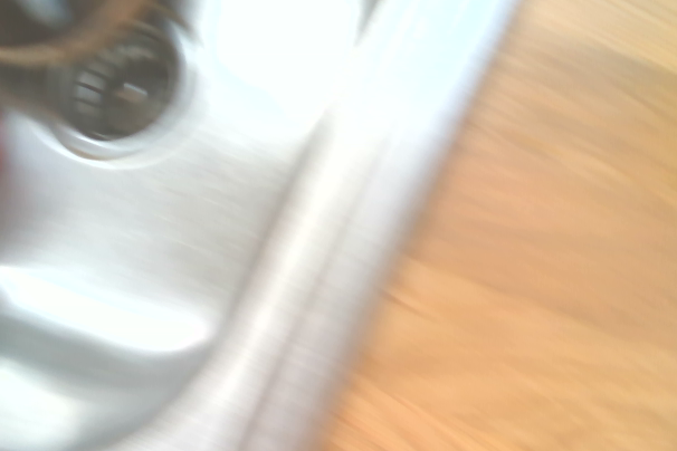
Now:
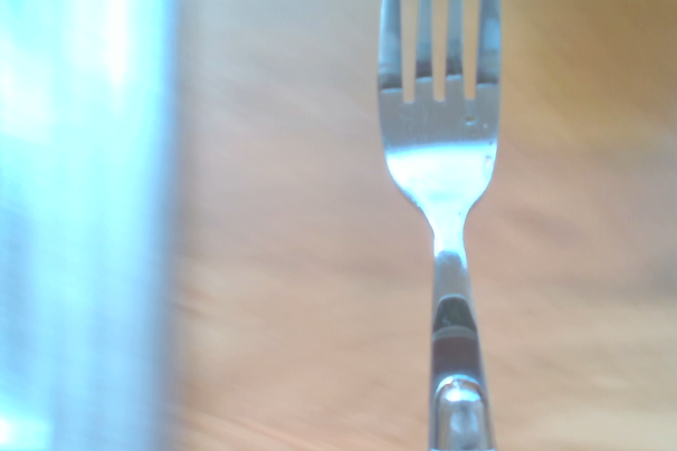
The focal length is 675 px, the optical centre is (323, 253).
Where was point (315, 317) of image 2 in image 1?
[492, 326]
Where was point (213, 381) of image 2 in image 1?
[385, 357]
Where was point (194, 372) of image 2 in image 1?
[370, 344]
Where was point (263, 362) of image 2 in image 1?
[433, 353]
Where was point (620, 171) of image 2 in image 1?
out of view
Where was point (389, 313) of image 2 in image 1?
[563, 342]
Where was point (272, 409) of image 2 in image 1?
[430, 396]
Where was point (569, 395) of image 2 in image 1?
out of view
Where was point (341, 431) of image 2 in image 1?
[488, 434]
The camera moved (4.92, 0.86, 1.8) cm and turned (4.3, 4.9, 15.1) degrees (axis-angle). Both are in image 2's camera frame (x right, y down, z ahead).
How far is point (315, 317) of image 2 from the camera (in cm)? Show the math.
Same point in image 1: (492, 326)
Lens distortion: small
Corrected for the turn = (492, 326) rotated by (-4.3, -4.9, -15.1) degrees = (453, 337)
Shift in x = 453 - 315 = 138 px
Pixels from centre = 453 - 323 = 130 px
Depth = (focal length · move right - pixels from centre · move ahead) / shift = (675 · 4.92 - 130 · 1.8) / 138 = (3321 - 234) / 138 = 3087 / 138 = 22.4 cm
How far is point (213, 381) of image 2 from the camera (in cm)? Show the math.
Same point in image 1: (385, 357)
Lens distortion: small
Corrected for the turn = (385, 357) rotated by (-4.3, -4.9, -15.1) degrees = (360, 396)
Shift in x = 360 - 213 = 147 px
Pixels from centre = 360 - 323 = 37 px
Depth = (focal length · move right - pixels from centre · move ahead) / shift = (675 · 4.92 - 37 · 1.8) / 147 = (3321 - 66.6) / 147 = 3254.4 / 147 = 22.1 cm
